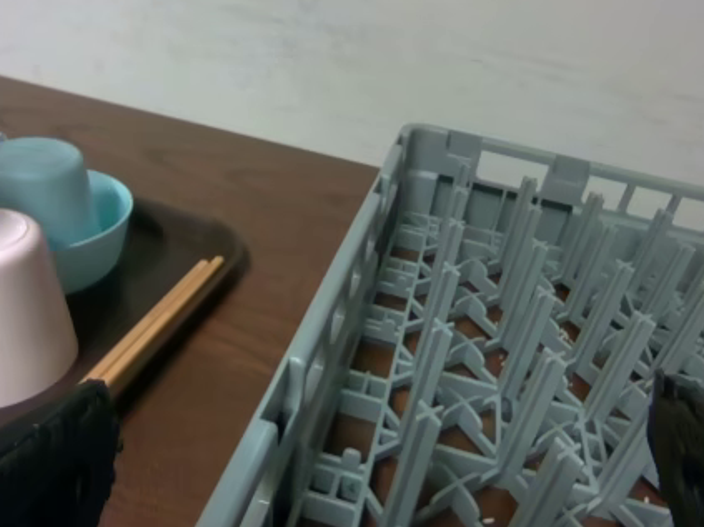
The light blue bowl at <85, 258> sideways from the fingers: how far? Best guess: 181 mm left.
How far forward until the jaws are level with the light blue bowl at <85, 258>? Around 226 mm to go.
